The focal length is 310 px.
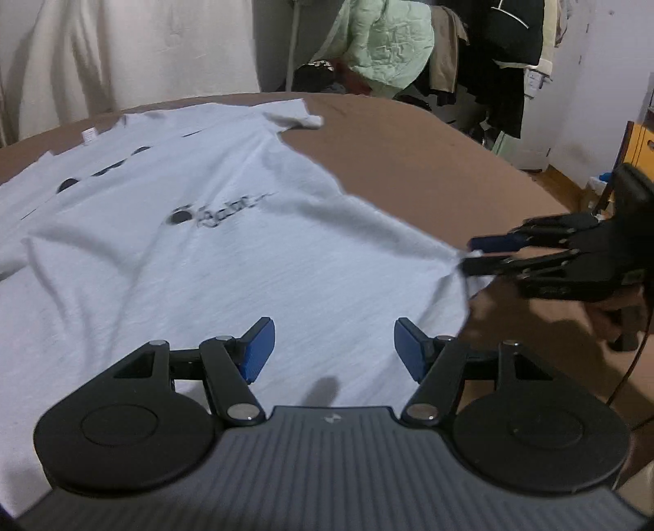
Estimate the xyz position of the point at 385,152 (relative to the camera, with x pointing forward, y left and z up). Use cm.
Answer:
(45.4, -8.5, 17.8)

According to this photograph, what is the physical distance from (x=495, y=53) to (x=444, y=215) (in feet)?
4.527

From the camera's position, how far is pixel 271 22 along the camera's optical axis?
0.811 m

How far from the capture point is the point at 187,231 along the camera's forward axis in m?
0.229

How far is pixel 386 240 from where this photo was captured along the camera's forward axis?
0.260 m

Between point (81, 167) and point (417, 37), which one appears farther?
point (417, 37)

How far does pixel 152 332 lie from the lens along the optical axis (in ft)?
0.537

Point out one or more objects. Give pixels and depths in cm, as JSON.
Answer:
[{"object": "green quilted jacket", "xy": [388, 44], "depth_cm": 101.8}, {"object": "white T-shirt", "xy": [229, 261], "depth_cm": 21.9}]

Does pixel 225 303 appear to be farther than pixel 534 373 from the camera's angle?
Yes

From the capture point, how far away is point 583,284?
6.56 inches

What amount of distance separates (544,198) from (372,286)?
48.3 cm

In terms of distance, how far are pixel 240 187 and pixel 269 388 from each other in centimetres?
20.6

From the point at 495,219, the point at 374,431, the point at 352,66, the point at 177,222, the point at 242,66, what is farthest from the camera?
the point at 352,66

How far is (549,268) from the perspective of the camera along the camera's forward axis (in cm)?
19.4

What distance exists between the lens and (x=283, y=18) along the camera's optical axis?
825 millimetres

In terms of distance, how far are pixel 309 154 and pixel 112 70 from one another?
0.671 metres

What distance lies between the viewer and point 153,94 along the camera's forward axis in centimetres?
64.3

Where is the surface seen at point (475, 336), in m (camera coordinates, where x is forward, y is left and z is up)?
(0.218, -0.114, -0.056)
